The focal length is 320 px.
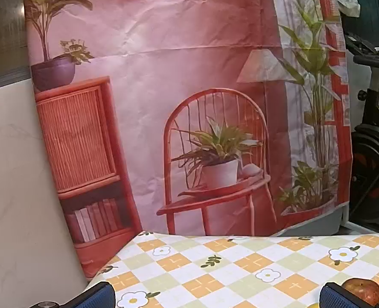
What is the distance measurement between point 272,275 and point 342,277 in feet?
0.406

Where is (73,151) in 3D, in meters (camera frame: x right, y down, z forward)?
(-0.323, -0.013, 0.850)

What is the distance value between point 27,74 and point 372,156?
1514mm

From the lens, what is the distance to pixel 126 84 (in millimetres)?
902

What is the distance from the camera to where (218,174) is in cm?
107.9

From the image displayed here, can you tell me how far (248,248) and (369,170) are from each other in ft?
3.500

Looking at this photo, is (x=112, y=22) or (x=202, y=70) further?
(x=202, y=70)

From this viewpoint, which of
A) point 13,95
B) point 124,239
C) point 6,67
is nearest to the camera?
point 124,239

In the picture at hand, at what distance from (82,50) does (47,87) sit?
138mm

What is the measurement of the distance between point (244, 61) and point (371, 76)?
68.9 cm

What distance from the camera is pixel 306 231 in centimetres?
131.3

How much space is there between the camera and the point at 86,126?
861 millimetres

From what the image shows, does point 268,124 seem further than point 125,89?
Yes

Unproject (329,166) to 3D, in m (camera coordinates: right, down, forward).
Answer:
(0.620, 0.038, 1.322)

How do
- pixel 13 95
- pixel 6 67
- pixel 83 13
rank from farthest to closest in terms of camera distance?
pixel 6 67, pixel 13 95, pixel 83 13

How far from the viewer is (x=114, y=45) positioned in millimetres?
870

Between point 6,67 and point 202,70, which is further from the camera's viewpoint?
point 6,67

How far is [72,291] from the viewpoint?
1153 mm

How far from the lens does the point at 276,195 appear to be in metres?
1.210

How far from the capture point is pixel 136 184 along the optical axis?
0.948 metres

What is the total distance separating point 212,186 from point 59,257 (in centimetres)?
65.2

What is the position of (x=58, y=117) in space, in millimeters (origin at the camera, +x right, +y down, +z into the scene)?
(-358, -110, 822)

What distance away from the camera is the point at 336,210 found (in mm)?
1394
